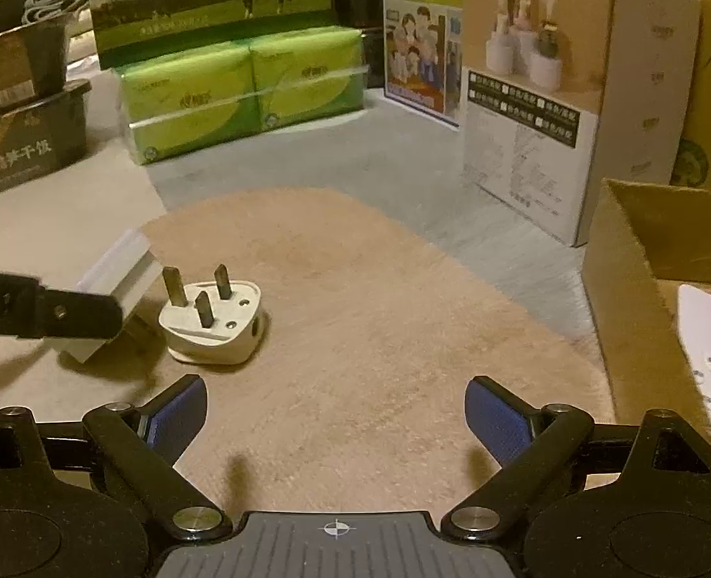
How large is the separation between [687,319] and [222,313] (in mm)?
234

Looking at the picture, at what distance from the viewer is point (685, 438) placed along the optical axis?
0.235ft

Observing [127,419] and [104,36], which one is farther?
[104,36]

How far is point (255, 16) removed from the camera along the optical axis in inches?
17.47

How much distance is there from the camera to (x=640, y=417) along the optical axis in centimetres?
15.7

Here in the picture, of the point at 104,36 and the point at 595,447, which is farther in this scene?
the point at 104,36

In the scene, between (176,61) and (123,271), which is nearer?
(123,271)

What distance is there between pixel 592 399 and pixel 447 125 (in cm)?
35.0

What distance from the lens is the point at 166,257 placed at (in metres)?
0.29

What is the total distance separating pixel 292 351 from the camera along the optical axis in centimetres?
22.8

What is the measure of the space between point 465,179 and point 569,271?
0.13 metres

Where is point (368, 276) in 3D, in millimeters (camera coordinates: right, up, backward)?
(7, 7, -274)

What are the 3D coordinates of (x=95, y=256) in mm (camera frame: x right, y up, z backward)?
(-183, 21, -298)

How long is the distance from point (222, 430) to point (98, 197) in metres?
0.28

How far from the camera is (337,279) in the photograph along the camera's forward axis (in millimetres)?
272

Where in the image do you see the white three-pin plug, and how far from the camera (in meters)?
(214, 328), 0.214 meters

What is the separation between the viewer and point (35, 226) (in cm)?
33.9

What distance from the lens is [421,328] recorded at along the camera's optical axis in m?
0.24
